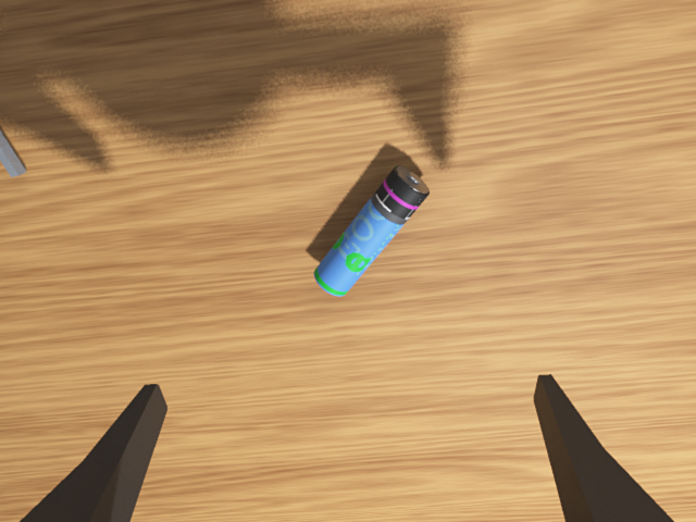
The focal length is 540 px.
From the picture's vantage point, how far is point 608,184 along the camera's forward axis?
177 millimetres

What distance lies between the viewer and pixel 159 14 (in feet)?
0.516

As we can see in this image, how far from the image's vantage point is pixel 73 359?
0.775 feet

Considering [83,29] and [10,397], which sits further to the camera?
[10,397]

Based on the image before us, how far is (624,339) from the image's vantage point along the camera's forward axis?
214 millimetres

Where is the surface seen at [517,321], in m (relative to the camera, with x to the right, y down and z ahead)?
(0.068, 0.024, 0.212)

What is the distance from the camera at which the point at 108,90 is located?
171 mm

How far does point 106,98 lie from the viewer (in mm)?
172

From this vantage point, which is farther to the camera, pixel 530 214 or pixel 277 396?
pixel 277 396

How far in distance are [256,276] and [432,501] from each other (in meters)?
0.164

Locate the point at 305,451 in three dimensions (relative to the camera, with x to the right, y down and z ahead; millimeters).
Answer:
(-20, 93, 264)

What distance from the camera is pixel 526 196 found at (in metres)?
0.181

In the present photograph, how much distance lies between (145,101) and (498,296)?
141 millimetres

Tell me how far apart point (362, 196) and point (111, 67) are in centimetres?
8.6

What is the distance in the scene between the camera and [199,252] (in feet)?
0.663

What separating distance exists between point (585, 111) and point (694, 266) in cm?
7.9
